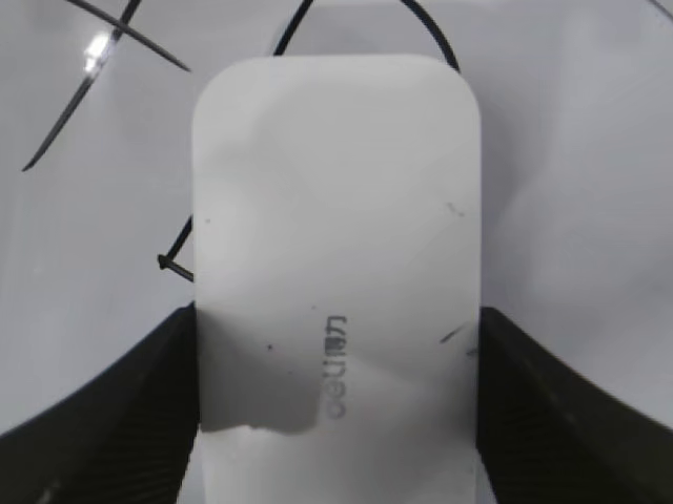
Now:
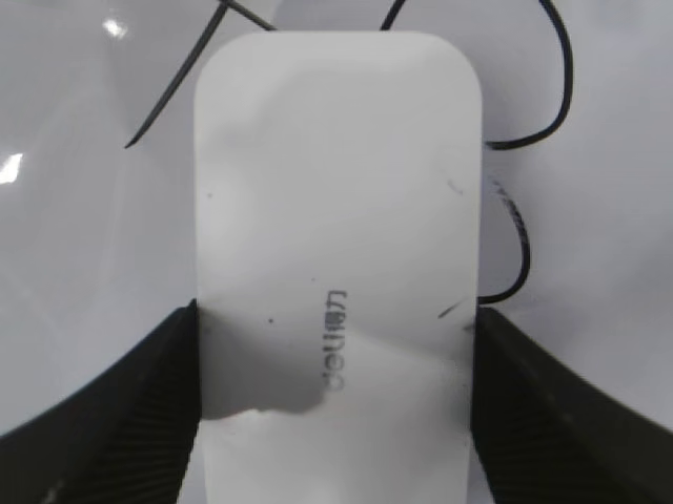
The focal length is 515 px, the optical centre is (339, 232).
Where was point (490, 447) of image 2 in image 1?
on the gripper
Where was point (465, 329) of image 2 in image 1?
moved
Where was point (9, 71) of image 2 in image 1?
out of view
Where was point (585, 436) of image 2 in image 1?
on the gripper
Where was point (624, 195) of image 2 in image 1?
[538, 225]
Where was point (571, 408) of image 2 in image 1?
on the gripper
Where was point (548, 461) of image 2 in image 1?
on the gripper
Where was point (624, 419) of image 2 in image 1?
on the gripper
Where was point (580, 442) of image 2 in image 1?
on the gripper
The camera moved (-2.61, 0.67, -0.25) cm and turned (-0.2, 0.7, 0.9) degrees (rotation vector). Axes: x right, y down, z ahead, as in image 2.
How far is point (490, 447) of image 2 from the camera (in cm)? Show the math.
Same point in image 1: it moves with the camera, so can't triangulate
Depth ≈ 10.4 cm
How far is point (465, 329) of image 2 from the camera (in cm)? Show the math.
Same point in image 1: it moved, so can't triangulate
Depth ≈ 11.1 cm
